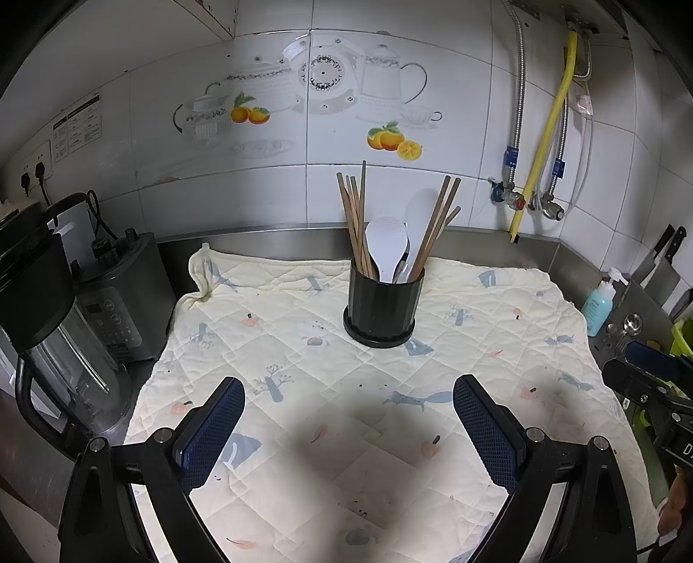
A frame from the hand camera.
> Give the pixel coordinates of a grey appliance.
124,295
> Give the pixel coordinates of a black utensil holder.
382,304
